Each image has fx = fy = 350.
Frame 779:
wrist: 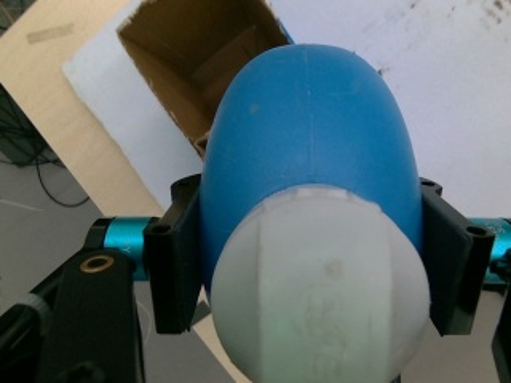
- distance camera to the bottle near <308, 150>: 8.1 cm
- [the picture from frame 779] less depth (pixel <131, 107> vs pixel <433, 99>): pixel <433, 99>
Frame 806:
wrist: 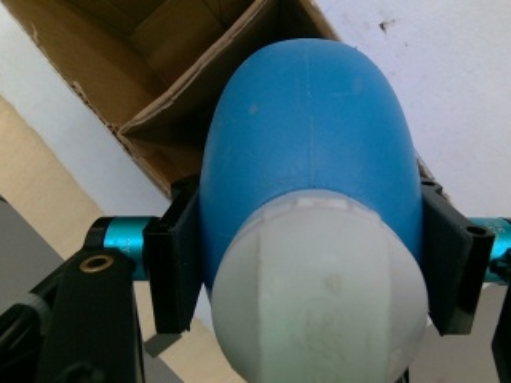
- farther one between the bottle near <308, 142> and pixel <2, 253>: pixel <2, 253>
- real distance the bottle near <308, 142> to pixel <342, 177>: 1.2 cm
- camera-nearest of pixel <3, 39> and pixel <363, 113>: pixel <363, 113>
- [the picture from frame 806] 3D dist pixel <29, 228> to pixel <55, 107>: 94.0 cm
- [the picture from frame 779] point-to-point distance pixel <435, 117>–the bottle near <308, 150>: 35.5 cm
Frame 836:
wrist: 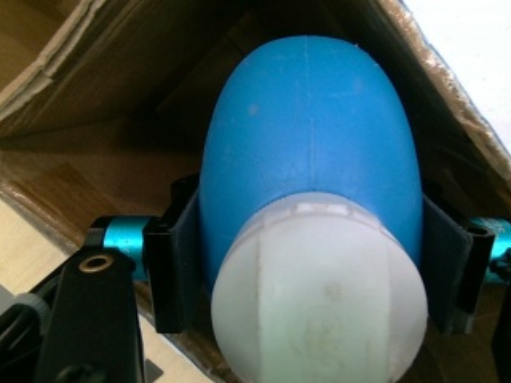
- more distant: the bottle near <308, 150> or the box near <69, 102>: the box
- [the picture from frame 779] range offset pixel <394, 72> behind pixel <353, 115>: 28.9 cm
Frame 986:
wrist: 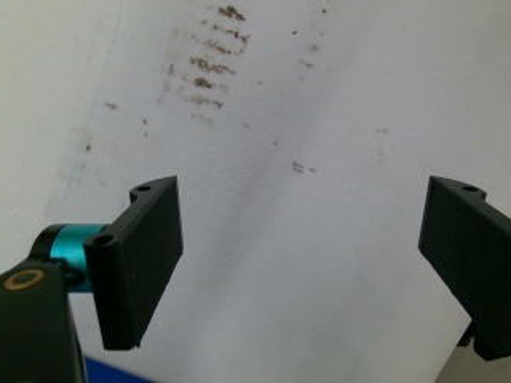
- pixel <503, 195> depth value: 22.6 cm
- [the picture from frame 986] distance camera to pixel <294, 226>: 23.5 cm
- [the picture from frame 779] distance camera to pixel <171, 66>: 34.9 cm
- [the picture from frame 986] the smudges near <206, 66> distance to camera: 21.9 cm
